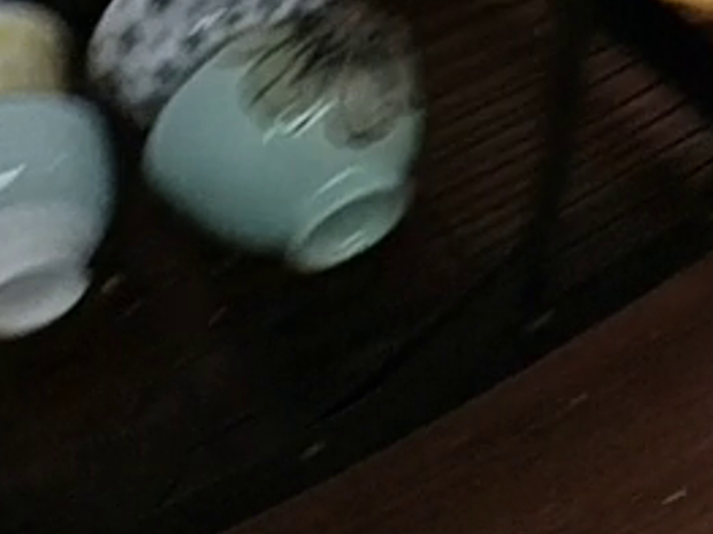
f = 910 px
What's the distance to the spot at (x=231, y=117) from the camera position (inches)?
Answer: about 12.8 in
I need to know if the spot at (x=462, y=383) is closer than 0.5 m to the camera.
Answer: yes
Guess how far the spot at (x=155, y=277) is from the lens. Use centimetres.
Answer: about 41.5 cm
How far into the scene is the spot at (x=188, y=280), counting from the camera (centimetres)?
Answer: about 41.3 cm
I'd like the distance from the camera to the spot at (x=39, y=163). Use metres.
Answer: about 0.343 m
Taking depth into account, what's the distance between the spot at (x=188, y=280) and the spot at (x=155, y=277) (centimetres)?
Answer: about 1.6 cm
